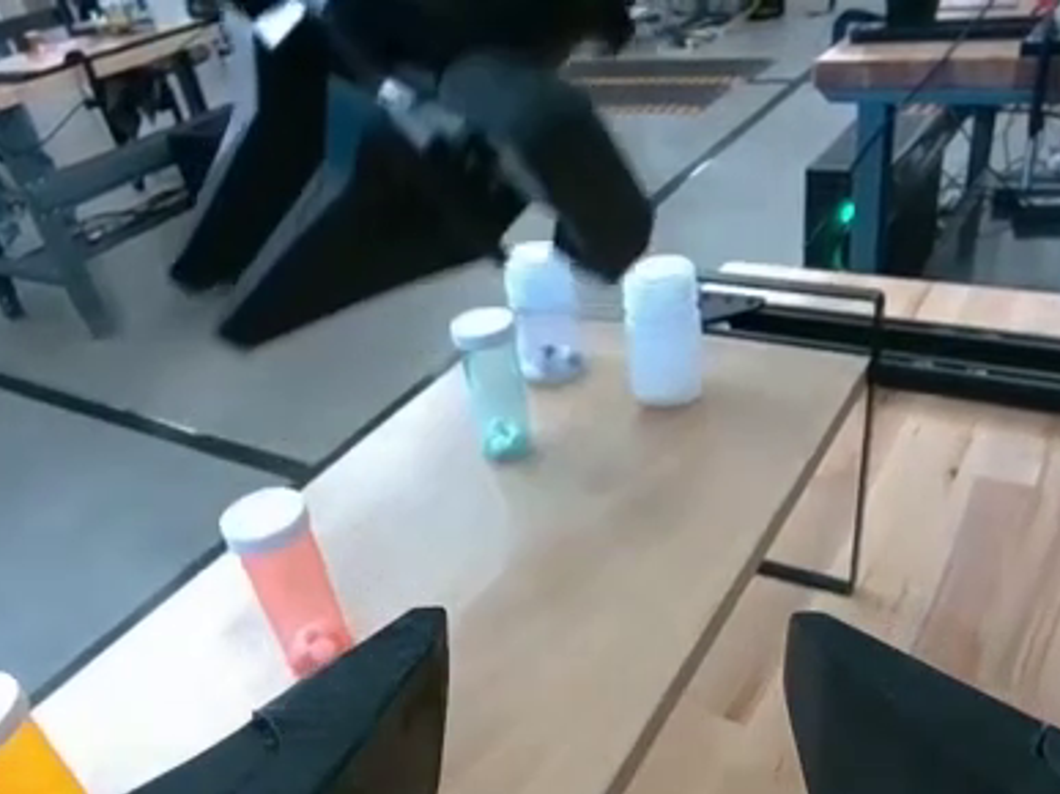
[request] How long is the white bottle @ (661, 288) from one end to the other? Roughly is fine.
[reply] Roughly 3 inches.
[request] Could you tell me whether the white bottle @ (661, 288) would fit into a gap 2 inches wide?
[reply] Yes.
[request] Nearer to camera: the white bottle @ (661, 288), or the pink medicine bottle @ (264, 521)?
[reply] The pink medicine bottle.
